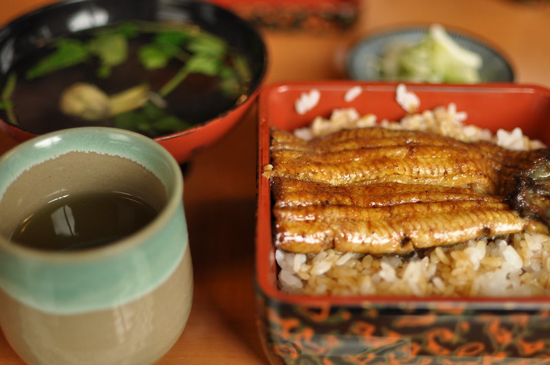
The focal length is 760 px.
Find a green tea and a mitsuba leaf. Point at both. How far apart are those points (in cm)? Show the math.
Green tea: pixel (84, 222), depth ≈ 29.3 cm
Mitsuba leaf: pixel (150, 121), depth ≈ 37.3 cm
Offset in the image plane ≈ 4.7 cm
Depth offset = 37.3 − 29.3 = 8.0 cm
Distance = √(offset in the image plane² + depth offset²) = √(4.7² + 8.0²) = 9.3 cm
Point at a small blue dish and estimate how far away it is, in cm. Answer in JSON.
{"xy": [413, 36], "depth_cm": 49.0}
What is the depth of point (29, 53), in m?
0.406
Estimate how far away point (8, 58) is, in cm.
39.5
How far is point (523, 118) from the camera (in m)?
0.362
